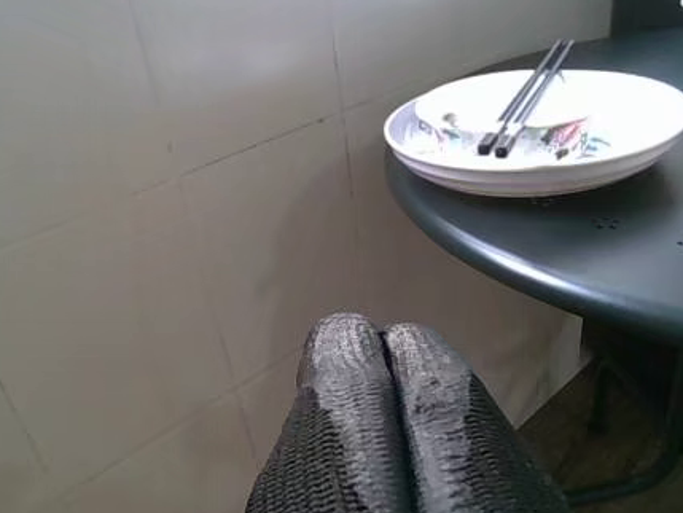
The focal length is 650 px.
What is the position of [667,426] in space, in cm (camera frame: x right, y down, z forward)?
(41.8, 21.7, 82.2)

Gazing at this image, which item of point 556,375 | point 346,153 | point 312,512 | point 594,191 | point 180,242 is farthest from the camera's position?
point 556,375

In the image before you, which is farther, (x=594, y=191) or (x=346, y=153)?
(x=346, y=153)

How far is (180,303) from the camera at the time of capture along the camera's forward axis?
593 mm

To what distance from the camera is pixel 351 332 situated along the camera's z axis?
8.8 centimetres

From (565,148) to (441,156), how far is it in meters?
0.08

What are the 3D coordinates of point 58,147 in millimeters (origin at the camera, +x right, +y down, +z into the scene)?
(-208, -80, 477)

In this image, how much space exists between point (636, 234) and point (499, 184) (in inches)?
3.52

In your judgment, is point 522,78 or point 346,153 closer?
point 522,78

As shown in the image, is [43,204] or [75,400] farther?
[75,400]

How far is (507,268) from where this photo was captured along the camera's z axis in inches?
15.26

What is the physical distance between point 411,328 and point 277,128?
1.763 ft

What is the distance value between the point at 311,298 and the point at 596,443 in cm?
63.2

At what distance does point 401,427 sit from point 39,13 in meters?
0.47

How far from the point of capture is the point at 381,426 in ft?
0.22

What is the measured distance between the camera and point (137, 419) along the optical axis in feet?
1.97

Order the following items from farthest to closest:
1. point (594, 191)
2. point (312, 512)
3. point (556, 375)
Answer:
point (556, 375) > point (594, 191) > point (312, 512)

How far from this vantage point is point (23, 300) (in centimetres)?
49.3

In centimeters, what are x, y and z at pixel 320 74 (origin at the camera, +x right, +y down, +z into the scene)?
(-2.0, -17.2, 62.3)

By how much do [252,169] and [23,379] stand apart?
263 mm

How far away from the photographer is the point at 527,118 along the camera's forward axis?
1.453 feet

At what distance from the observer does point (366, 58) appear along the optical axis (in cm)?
65.7

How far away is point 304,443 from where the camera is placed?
6.6cm
